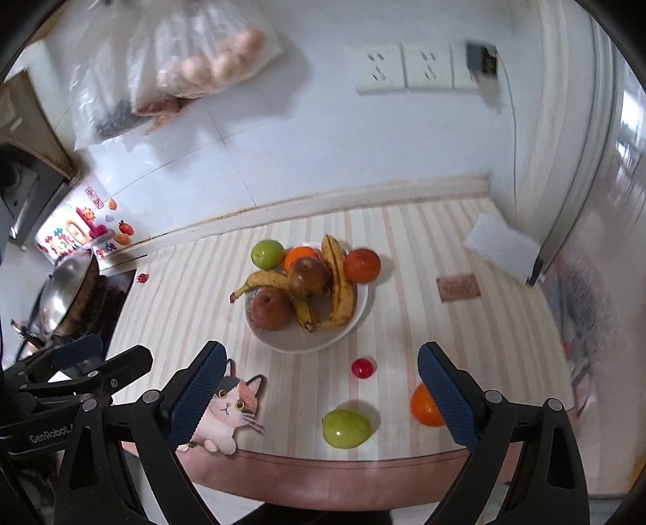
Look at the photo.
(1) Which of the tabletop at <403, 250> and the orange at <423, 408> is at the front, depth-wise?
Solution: the orange
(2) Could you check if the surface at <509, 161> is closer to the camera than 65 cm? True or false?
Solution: true
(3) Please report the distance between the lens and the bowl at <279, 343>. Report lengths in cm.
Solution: approx. 35.5 cm
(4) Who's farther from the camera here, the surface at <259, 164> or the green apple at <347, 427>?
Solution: the surface at <259, 164>
